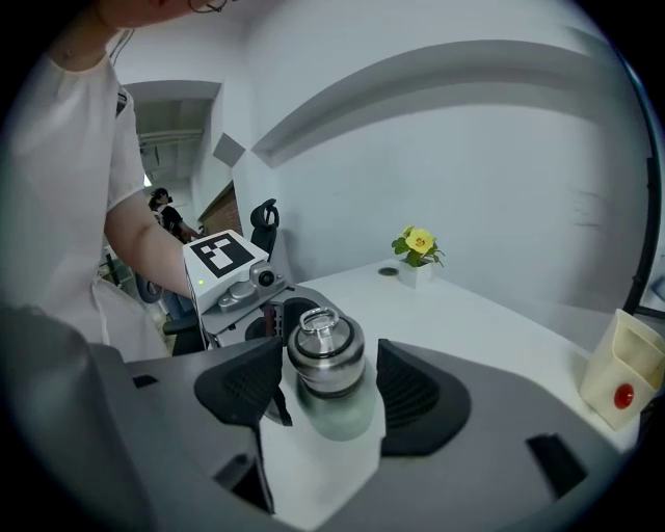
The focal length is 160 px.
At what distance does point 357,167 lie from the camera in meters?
0.65

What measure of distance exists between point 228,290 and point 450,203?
2.215 ft

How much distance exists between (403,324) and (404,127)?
684mm

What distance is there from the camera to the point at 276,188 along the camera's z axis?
1.08 m

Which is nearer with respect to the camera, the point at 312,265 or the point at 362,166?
the point at 362,166

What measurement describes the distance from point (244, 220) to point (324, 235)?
2.482ft

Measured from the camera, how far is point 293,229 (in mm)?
1113

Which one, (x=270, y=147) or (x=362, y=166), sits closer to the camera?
(x=362, y=166)

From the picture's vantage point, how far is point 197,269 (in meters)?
0.12

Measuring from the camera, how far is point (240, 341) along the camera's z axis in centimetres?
11.5

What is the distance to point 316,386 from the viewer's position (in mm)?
93

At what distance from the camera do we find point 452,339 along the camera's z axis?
0.22 metres

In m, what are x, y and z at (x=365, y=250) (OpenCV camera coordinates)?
(0.163, -0.063, 0.788)

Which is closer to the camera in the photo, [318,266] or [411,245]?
[411,245]

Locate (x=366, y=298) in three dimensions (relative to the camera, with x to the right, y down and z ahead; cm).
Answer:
(8.0, 8.7, 37.3)

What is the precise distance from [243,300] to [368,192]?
683 mm

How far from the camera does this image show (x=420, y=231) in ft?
1.08

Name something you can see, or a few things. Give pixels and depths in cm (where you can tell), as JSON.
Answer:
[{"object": "yellow flower", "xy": [418, 254], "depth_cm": 32.5}, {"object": "steel lid", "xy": [324, 353], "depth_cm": 8.9}, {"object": "red button", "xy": [623, 397]}]
